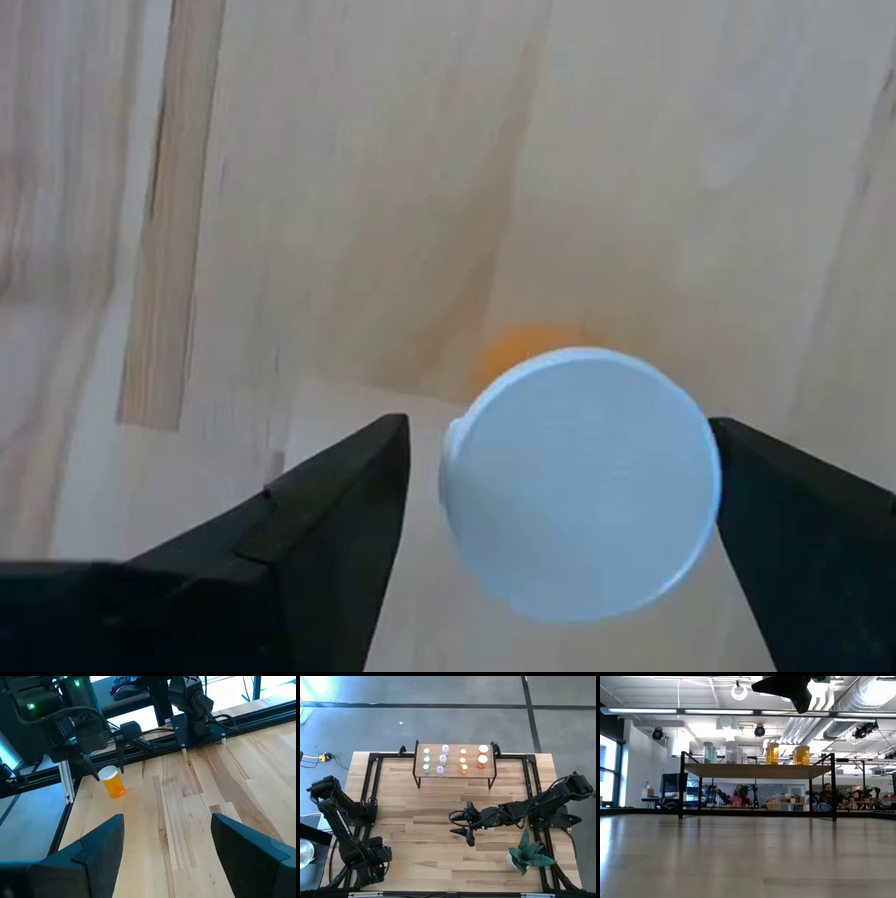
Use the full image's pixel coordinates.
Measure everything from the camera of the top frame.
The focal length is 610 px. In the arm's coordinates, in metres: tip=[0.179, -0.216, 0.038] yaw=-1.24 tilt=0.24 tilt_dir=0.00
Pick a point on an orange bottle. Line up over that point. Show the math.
Orange bottle: at (577, 475)
Going straight down, the gripper lands at: (570, 446)
Gap right in the picture: about 0.000 m
Gap up in the picture: about -0.002 m
Picture right, in the arm's axes = (cos(yaw), sin(yaw)) = (cos(-1.24), sin(-1.24)) = (0.325, -0.946)
Picture up, in the arm's axes = (-sin(yaw), cos(yaw)) = (0.946, 0.325)
Move = gap right * picture right + gap up * picture up = 0.000 * (0.325, -0.946) + (-0.002) * (0.946, 0.325) = (-0.002, -0.001) m
Target = tip + move = (0.179, -0.216) + (-0.002, -0.001) = (0.177, -0.217) m
Length of the move = sqrt((-0.002)^2 + (-0.001)^2) = 0.002 m
Lined up before the move (within 0.02 m)? 0.002 < 0.02, so yes
